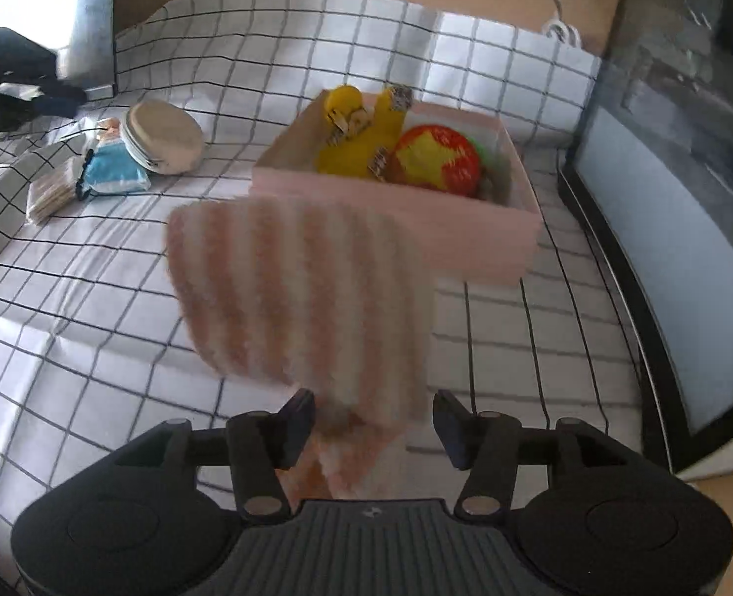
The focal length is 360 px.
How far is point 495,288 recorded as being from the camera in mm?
276

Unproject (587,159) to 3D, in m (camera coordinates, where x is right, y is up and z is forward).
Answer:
(0.230, 0.148, 0.320)

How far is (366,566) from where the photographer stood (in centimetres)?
4.2

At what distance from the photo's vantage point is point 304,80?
38.1 cm

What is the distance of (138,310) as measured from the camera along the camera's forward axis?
235 millimetres

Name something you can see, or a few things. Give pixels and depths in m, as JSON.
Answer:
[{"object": "blue doll", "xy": [113, 172], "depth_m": 0.294}, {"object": "round pouch", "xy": [167, 137], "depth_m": 0.304}, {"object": "pink box", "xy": [397, 199], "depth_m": 0.233}]

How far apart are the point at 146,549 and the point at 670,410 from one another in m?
0.26

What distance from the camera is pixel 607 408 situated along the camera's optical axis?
0.700ft

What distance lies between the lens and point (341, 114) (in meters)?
0.29

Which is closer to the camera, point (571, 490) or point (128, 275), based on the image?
point (571, 490)

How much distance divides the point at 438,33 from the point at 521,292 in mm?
309

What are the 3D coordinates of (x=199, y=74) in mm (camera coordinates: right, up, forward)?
(-206, 276, 362)

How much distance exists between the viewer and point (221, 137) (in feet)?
1.27

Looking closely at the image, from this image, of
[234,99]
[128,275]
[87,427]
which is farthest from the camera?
[234,99]

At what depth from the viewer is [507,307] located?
0.27 metres

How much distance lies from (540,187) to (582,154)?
6.7 cm

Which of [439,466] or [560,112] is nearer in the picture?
[439,466]

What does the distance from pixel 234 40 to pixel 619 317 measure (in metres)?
0.52
